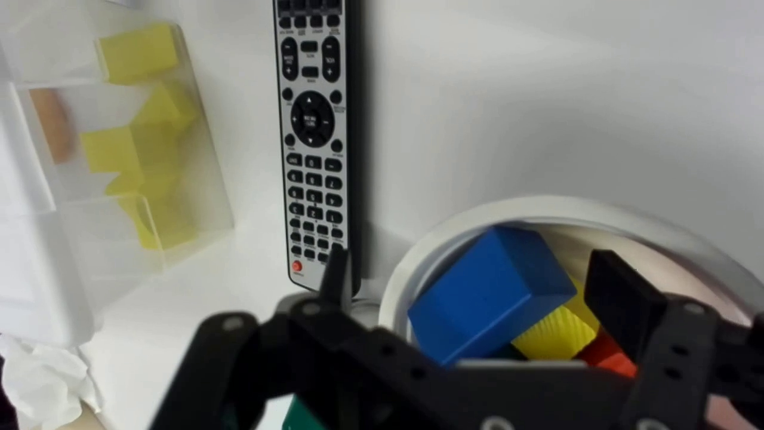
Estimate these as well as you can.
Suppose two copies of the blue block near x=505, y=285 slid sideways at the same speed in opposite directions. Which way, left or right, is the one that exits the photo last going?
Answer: left
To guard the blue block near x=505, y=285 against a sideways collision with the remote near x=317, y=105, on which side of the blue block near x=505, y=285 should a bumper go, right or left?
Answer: left
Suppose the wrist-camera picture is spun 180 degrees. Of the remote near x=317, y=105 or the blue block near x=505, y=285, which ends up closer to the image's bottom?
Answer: the remote
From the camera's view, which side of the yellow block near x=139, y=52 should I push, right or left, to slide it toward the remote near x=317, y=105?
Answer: left
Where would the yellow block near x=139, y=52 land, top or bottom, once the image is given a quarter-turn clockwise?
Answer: top
